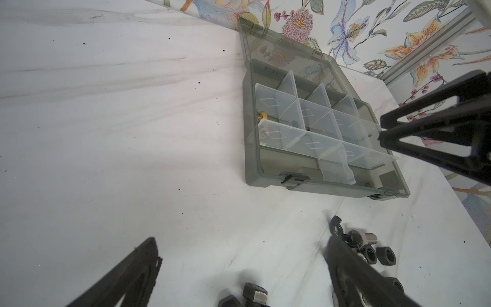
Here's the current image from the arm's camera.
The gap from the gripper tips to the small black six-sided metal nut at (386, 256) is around 0.285 m.
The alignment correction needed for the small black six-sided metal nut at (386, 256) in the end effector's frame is 0.214 m right and 0.161 m down.
